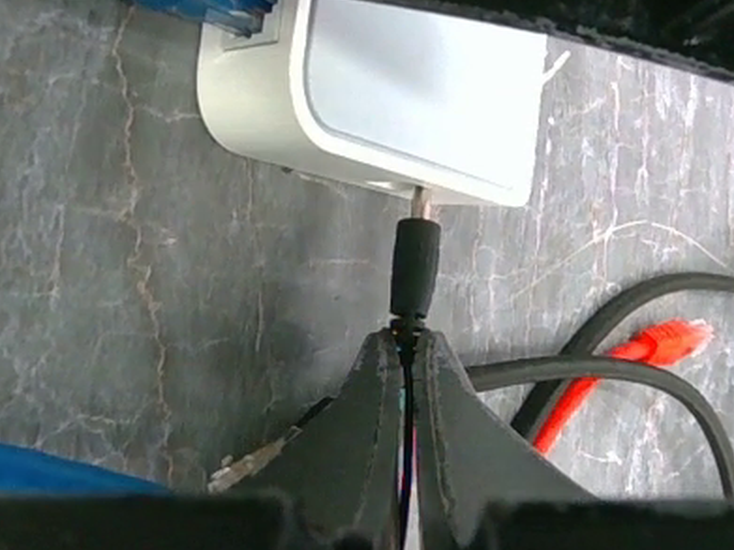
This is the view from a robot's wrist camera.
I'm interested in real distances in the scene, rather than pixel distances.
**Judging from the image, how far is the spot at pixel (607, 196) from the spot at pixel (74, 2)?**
About 17.2 cm

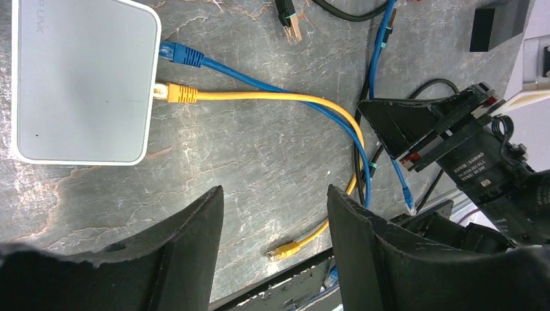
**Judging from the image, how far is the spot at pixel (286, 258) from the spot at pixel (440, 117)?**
About 24.0 cm

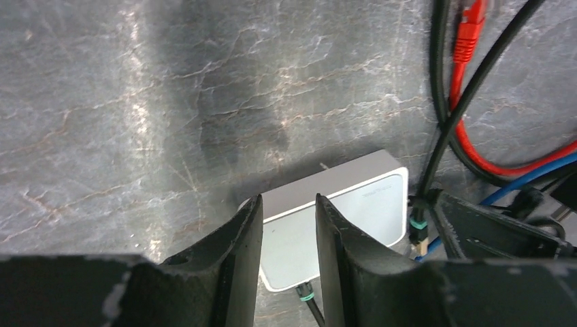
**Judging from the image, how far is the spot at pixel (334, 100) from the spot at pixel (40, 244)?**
About 17.4 cm

